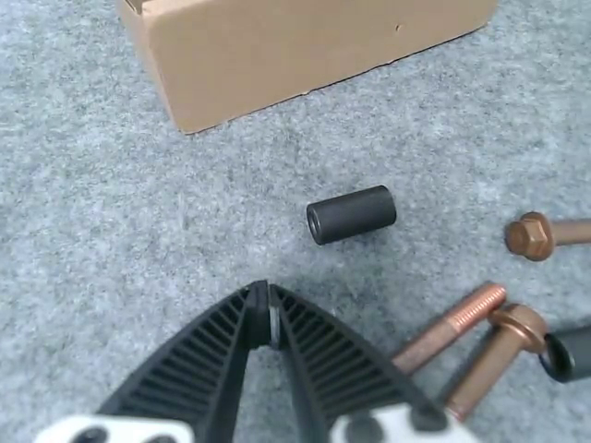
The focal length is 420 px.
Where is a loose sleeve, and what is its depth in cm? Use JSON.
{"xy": [350, 213], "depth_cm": 16.9}
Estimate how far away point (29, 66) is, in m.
0.22
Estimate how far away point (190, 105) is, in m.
0.19
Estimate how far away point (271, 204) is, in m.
0.19
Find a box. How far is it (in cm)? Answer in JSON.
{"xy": [304, 45], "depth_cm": 18.8}
